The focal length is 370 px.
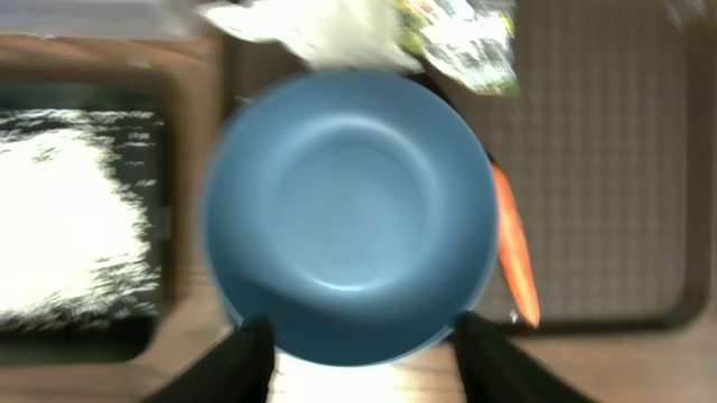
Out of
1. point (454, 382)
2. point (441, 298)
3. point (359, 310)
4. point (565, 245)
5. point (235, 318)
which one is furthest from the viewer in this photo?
point (565, 245)

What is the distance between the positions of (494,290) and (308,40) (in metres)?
0.248

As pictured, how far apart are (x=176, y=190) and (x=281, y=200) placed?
3.24 inches

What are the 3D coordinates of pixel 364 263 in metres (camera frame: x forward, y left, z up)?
(0.290, -0.002, -0.049)

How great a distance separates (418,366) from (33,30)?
15.54 inches

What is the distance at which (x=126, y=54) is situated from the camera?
27.8 cm

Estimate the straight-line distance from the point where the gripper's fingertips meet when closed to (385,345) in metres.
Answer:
0.173

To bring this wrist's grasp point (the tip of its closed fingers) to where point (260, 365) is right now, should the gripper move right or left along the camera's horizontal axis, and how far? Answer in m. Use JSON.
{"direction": "left", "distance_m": 0.022}

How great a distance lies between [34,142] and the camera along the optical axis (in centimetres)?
26.8

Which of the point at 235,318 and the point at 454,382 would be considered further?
the point at 235,318

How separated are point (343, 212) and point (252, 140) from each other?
0.087 meters

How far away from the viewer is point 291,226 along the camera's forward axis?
28.4 centimetres

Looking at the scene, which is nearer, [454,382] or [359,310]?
[454,382]

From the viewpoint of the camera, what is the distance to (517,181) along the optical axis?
0.302 meters

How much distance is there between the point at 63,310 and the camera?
0.271 m

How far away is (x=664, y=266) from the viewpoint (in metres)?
0.316

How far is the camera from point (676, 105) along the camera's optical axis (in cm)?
31.5

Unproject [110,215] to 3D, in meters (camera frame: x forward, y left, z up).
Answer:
(0.273, 0.190, -0.010)

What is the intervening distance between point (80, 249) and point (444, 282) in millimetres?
274

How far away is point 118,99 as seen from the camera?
10.79 inches

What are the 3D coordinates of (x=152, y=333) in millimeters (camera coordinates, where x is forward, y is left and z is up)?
(276, 160, -100)

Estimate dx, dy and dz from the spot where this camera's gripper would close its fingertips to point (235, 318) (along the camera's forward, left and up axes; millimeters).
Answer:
(142, 81, -42)

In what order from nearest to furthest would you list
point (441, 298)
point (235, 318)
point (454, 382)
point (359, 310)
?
1. point (454, 382)
2. point (235, 318)
3. point (441, 298)
4. point (359, 310)

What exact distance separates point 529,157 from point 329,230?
0.578 feet

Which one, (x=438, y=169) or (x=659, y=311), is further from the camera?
(x=659, y=311)

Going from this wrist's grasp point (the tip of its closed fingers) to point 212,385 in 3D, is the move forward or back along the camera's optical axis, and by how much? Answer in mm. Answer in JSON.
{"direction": "back", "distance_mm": 34}

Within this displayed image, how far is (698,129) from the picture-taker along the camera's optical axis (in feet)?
1.039
